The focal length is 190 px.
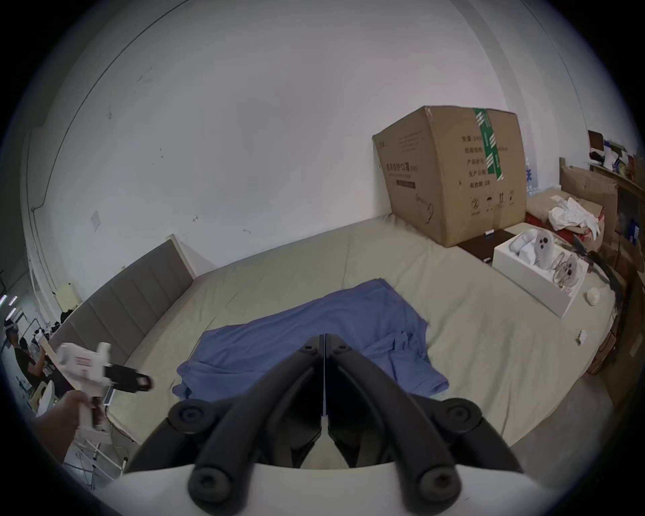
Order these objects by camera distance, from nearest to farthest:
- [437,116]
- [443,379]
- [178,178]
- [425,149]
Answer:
[443,379] → [437,116] → [425,149] → [178,178]

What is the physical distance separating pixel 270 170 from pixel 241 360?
3.278 ft

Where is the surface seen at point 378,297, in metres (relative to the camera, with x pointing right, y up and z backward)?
(0.149, -0.104, -0.484)

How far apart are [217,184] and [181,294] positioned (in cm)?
78.1

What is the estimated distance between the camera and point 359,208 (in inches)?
45.15

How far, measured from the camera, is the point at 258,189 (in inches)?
42.19

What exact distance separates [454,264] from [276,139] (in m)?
1.080

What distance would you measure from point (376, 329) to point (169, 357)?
28.40 inches

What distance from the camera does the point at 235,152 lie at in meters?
0.963

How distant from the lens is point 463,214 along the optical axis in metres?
0.550

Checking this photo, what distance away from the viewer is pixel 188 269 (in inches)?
47.63

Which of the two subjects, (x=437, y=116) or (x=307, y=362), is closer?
(x=307, y=362)

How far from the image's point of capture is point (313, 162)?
1024 mm

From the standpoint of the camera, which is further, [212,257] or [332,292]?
[212,257]

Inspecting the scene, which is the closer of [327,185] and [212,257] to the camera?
[327,185]

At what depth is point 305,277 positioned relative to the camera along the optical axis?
0.732 metres

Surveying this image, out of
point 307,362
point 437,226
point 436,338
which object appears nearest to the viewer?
point 307,362

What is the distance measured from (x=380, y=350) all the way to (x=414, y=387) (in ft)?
0.355

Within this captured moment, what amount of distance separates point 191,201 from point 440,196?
1.402m

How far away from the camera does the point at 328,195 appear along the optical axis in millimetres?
1110

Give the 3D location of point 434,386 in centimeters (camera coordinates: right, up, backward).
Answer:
(19.1, -21.9, -24.0)

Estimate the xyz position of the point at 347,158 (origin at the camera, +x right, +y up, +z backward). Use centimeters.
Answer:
(14.9, 58.7, -102.3)

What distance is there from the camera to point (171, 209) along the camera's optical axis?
1.064 meters
